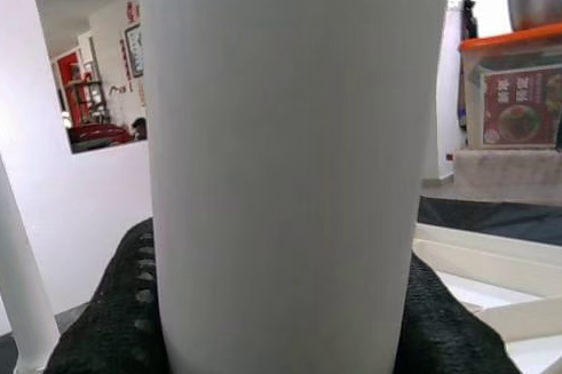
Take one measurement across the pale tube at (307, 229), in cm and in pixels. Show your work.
True span: about 3.2 cm
Edges: (156, 229), (412, 229)
Span in the image = 412 - 156 = 256 px
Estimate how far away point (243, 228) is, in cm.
5.2
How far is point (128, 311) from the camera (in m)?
0.06
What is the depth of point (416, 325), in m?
0.06
